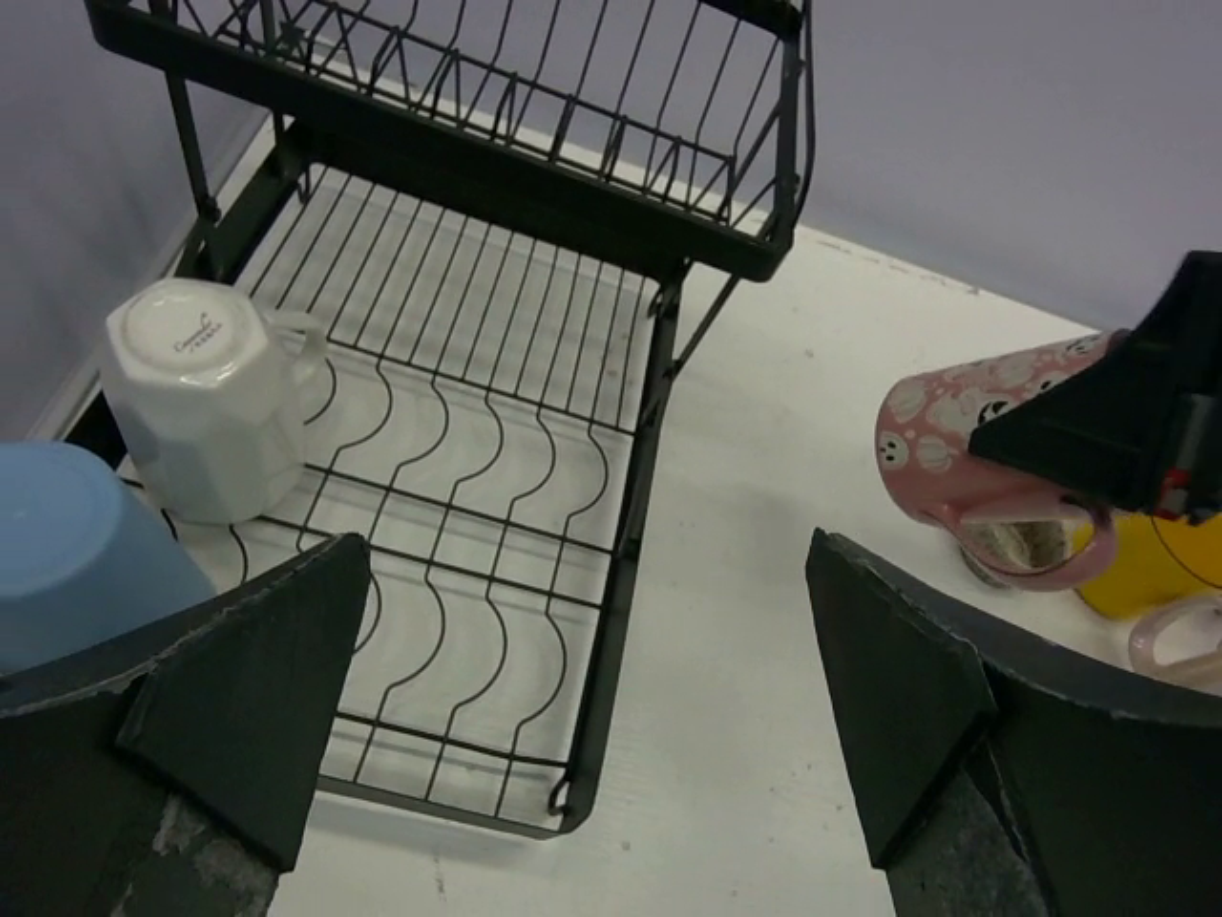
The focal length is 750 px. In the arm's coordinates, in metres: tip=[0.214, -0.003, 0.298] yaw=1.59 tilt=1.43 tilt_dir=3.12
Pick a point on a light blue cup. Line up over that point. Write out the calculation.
Light blue cup: at (67, 554)
Going straight down, the gripper lands at: (443, 806)
Error right in the picture ≈ -0.141 m
Error up in the picture ≈ 0.046 m
Picture right, in the arm's axes = (cos(yaw), sin(yaw)) = (cos(1.59), sin(1.59)) = (-0.019, 1.000)
Picture up, in the arm's axes = (-sin(yaw), cos(yaw)) = (-1.000, -0.019)
Move = error right × picture right + error up × picture up = -0.141 × (-0.019, 1.000) + 0.046 × (-1.000, -0.019) = (-0.043, -0.142) m
New position = tip + move = (0.214, -0.003) + (-0.043, -0.142) = (0.171, -0.145) m
Length of the move = √((-0.043)² + (-0.142)²) = 0.148 m
Lined up before the move (within 0.02 m)? 0.148 ≥ 0.02, so no
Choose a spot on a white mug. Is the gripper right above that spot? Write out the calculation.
White mug: at (201, 392)
Going straight down, the gripper lands at: (443, 806)
Error right in the picture ≈ -0.129 m
Error up in the picture ≈ 0.134 m
Picture right, in the arm's axes = (cos(yaw), sin(yaw)) = (cos(1.59), sin(1.59)) = (-0.019, 1.000)
Picture up, in the arm's axes = (-sin(yaw), cos(yaw)) = (-1.000, -0.019)
Move = error right × picture right + error up × picture up = -0.129 × (-0.019, 1.000) + 0.134 × (-1.000, -0.019) = (-0.132, -0.132) m
New position = tip + move = (0.214, -0.003) + (-0.132, -0.132) = (0.082, -0.135) m
Length of the move = √((-0.132)² + (-0.132)²) = 0.187 m
Lined up (within 0.02 m)? 0.187 ≥ 0.02, so no
